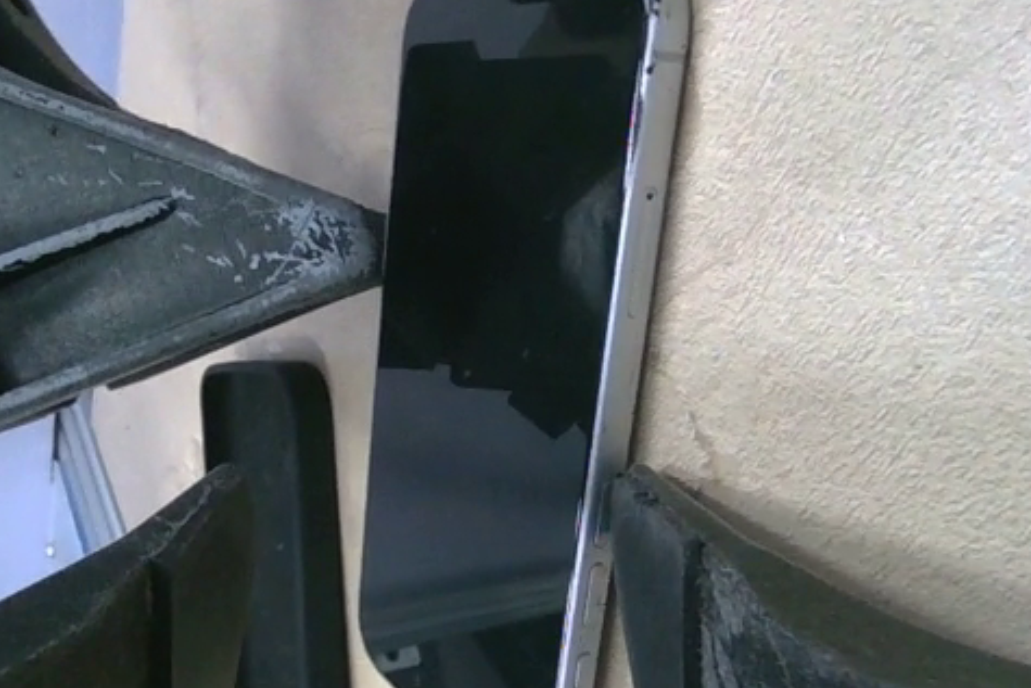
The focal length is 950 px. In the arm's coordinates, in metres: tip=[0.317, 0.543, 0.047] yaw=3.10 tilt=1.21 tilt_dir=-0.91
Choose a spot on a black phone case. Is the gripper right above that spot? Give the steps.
Black phone case: pixel (268, 426)
Spot straight below the gripper: (532, 471)
Gap right in the image ≈ -0.119 m
Gap up in the image ≈ -0.007 m (as if seen from straight overhead; perspective puts the point's pixel above the landing spot)
Image right, in the arm's axes = (cos(yaw), sin(yaw)) = (cos(3.10), sin(3.10)) = (-0.999, 0.042)
Image up, in the arm's axes = (-sin(yaw), cos(yaw)) = (-0.042, -0.999)
Move = gap right × image right + gap up × image up = -0.119 × (-0.999, 0.042) + (-0.007) × (-0.042, -0.999) = (0.119, 0.002) m
New position = tip + move = (0.317, 0.543) + (0.119, 0.002) = (0.436, 0.545) m
Distance to move = √(0.119² + 0.002²) = 0.119 m
Lined up (within 0.02 m)? 0.119 ≥ 0.02, so no
